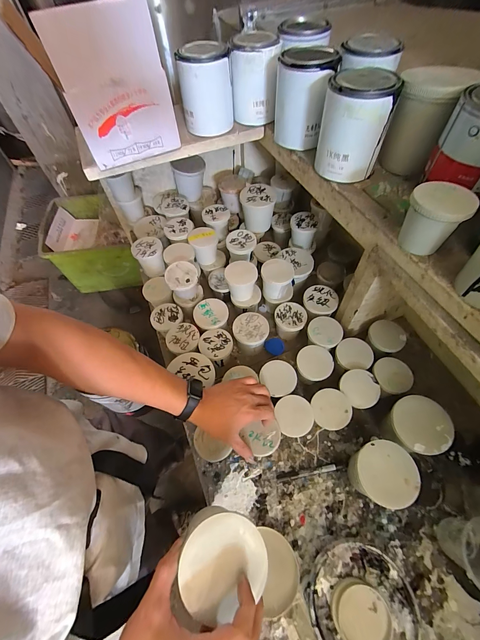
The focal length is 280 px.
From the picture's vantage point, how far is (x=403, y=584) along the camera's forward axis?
412mm

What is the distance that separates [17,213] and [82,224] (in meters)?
1.144

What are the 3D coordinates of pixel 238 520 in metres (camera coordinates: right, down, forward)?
(-0.002, 0.225, 0.312)

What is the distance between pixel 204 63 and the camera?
1.642ft

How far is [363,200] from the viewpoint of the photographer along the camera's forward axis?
46.6 cm

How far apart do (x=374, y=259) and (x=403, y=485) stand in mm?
350

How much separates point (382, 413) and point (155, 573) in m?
0.473

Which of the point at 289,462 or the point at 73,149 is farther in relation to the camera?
the point at 73,149

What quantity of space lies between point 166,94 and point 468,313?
58.5 cm

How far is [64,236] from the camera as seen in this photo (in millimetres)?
1202

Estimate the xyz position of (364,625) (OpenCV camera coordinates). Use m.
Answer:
(0.174, 0.427, 0.388)

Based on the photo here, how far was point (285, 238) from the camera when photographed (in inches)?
31.30

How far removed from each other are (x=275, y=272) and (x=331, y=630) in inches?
23.28

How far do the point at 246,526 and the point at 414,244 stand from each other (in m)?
0.413

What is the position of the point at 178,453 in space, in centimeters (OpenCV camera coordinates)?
(-23.2, 50.8, 105.5)

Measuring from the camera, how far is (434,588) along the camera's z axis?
0.434 m

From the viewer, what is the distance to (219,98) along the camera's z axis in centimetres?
55.5

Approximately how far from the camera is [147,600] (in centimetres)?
27.1

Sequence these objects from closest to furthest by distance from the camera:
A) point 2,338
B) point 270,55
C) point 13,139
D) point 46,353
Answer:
point 2,338 → point 46,353 → point 270,55 → point 13,139

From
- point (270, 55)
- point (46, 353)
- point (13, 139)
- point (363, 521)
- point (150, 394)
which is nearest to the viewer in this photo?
point (46, 353)

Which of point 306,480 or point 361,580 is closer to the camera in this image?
point 361,580

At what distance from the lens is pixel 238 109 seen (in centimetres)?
61.0

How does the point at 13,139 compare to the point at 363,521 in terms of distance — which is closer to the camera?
the point at 363,521
